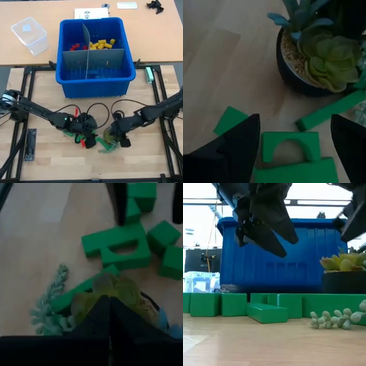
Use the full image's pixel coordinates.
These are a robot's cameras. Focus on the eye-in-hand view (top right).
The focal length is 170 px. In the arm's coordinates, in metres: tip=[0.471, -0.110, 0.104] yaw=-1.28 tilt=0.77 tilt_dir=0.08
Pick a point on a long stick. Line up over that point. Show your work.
Long stick: pixel (331, 110)
Going straight down, the gripper lands at: (279, 136)
Offset right in the image ≈ 0.065 m
Offset up in the image ≈ 0.034 m
Image right, in the arm's axes = (cos(yaw), sin(yaw)) = (cos(-1.28), sin(-1.28)) = (0.287, -0.958)
Image up, in the arm's axes = (-sin(yaw), cos(yaw)) = (0.958, 0.287)
Move = offset right × image right + offset up × image up = 0.065 × (0.287, -0.958) + 0.034 × (0.958, 0.287) = (0.051, -0.053) m
Goal = tip + move = (0.471, -0.110) + (0.051, -0.053) = (0.522, -0.163) m
Distance to move = √(0.051² + (-0.053)²) = 0.074 m
Lined up before the move (within 0.02 m)? 0.074 ≥ 0.02, so no
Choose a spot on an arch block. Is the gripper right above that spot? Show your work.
Arch block: pixel (291, 147)
Going straight down, the gripper lands at: (279, 136)
Offset right in the image ≈ 0.020 m
Offset up in the image ≈ -0.008 m
Image right, in the arm's axes = (cos(yaw), sin(yaw)) = (cos(-1.28), sin(-1.28)) = (0.287, -0.958)
Image up, in the arm's axes = (-sin(yaw), cos(yaw)) = (0.958, 0.287)
Move = offset right × image right + offset up × image up = 0.020 × (0.287, -0.958) + (-0.008) × (0.958, 0.287) = (-0.002, -0.021) m
Goal = tip + move = (0.471, -0.110) + (-0.002, -0.021) = (0.469, -0.131) m
Distance to move = √((-0.002)² + (-0.021)²) = 0.021 m
Lined up (within 0.02 m)? 0.021 ≥ 0.02, so no
